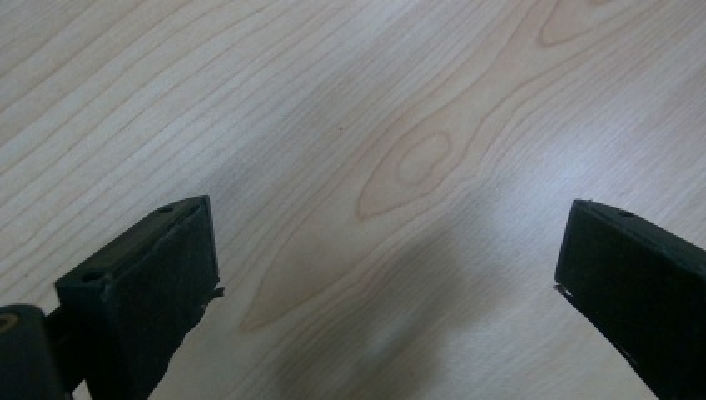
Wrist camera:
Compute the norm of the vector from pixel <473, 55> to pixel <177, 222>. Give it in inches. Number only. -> 4.9
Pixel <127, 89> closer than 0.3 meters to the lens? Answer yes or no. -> yes
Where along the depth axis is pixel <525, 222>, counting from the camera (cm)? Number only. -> 13.4
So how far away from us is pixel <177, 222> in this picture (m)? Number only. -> 0.074
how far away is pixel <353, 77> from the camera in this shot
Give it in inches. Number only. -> 5.5
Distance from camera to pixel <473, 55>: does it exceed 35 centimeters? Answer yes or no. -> no
